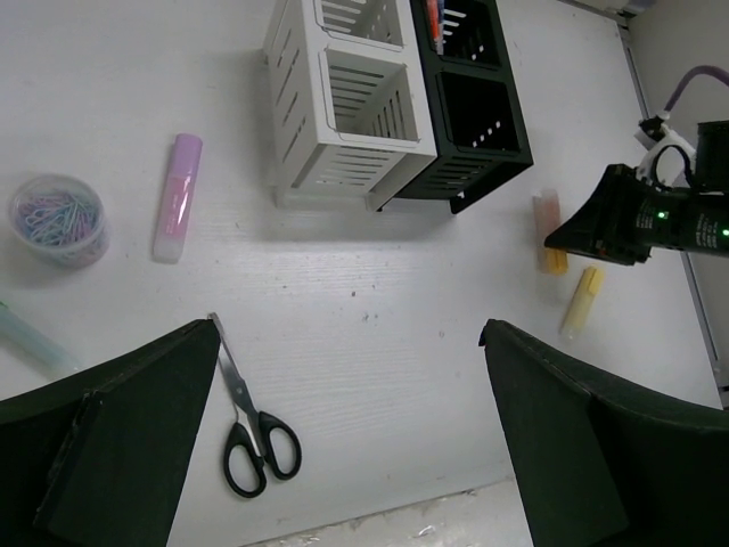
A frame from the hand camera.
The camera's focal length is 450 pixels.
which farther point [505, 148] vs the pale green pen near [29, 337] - Point [505, 148].
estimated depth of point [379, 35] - 423 mm.
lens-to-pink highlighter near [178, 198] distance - 394 mm.
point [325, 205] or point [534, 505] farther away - Point [325, 205].
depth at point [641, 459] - 65 mm.
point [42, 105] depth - 379 mm.
